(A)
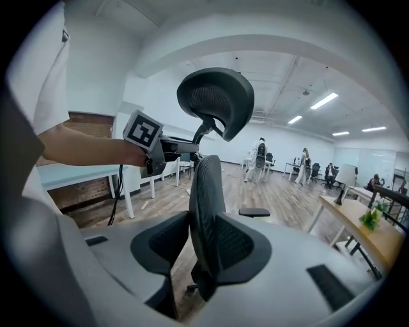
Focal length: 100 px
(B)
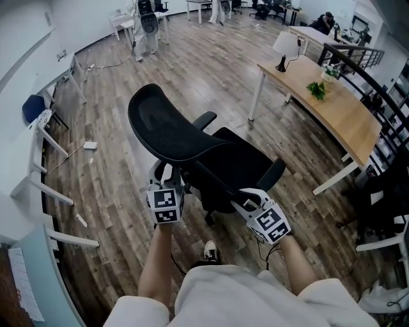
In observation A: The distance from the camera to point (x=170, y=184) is two hundred twenty-two centimetres.
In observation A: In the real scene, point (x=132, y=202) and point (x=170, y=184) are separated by one hundred centimetres, point to point.
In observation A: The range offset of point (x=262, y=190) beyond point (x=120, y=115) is one hundred twenty-eight centimetres.
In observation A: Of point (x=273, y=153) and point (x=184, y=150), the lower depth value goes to point (x=184, y=150).
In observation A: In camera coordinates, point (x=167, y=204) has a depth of one hundred forty-five centimetres.
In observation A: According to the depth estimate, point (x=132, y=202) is one hundred twenty-nine centimetres from the camera.
